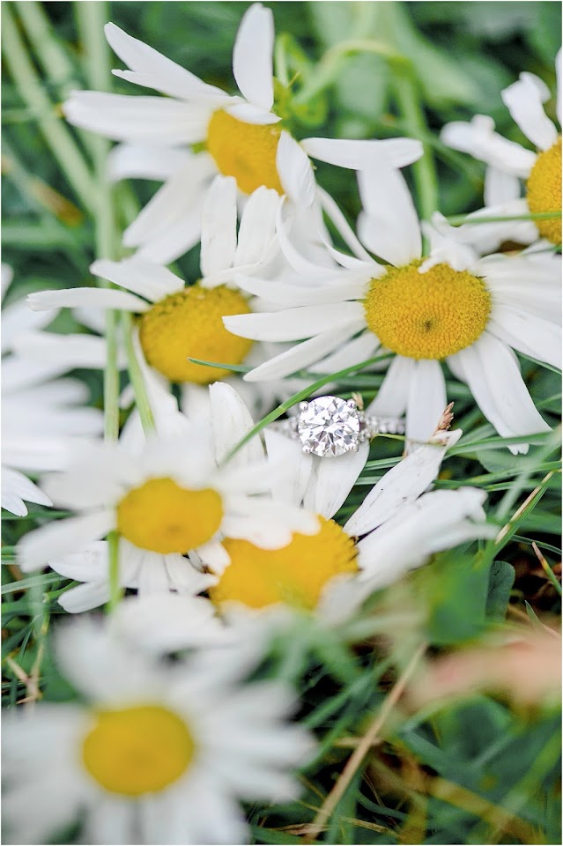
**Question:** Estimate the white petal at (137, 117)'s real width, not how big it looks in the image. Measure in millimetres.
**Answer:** 6 mm

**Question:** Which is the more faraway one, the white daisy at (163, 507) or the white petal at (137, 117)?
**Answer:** the white petal

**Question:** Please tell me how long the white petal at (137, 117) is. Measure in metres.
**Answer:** 0.018 m

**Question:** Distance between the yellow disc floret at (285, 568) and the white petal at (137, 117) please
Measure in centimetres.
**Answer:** 6.1 cm

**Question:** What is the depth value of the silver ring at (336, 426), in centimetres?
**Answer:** 14.9 cm

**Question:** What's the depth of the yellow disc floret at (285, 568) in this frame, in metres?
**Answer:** 0.136 m

